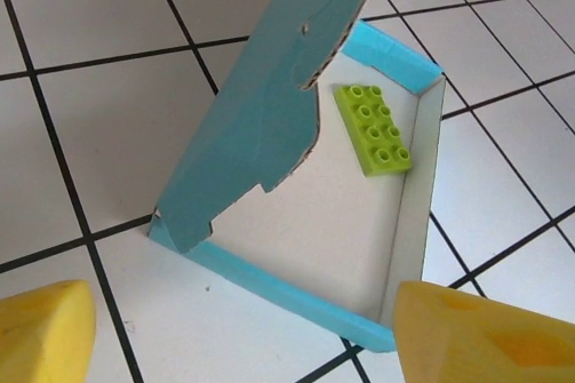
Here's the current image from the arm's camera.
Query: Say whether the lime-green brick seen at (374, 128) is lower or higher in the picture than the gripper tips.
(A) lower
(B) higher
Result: B
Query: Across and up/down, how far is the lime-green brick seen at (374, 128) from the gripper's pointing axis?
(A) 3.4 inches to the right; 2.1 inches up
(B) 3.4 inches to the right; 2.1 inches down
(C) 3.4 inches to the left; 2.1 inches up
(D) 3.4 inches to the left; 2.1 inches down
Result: B
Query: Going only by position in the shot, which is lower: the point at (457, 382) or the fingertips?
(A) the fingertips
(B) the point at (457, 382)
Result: B
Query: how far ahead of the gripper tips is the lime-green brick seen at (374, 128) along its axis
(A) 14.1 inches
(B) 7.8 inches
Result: B
